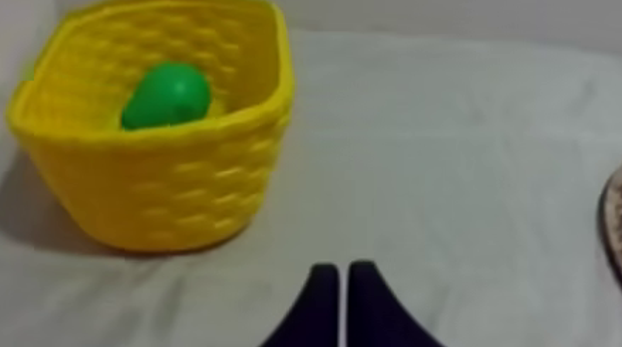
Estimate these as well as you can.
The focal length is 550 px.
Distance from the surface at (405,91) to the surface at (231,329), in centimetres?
34.3 cm.

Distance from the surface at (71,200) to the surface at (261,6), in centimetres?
23.7 cm.

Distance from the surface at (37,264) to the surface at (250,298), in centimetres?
16.1 cm.

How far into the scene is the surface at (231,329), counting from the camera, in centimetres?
33.4 cm.

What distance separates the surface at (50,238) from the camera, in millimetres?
383 mm.

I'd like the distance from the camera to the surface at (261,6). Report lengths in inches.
18.3 in.

